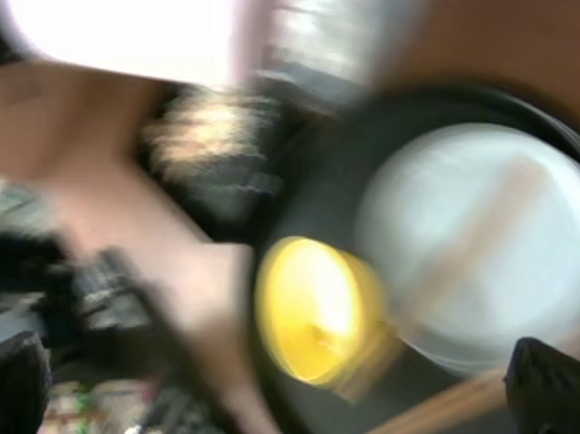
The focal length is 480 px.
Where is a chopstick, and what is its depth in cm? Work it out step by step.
Position in the image: (522, 183)
Edges: (347, 399), (537, 163)
Apparent size = √((537 - 347)² + (399 - 163)²) = 303 px
Real size ≈ 25.8 cm
Distance = focal length · real size / apparent size = 480 · 25.8 / 303 = 40.9 cm
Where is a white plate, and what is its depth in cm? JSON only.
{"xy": [545, 283], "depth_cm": 35.0}
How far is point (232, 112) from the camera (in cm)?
62.0
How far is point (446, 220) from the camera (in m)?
0.408
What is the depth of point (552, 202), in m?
0.358
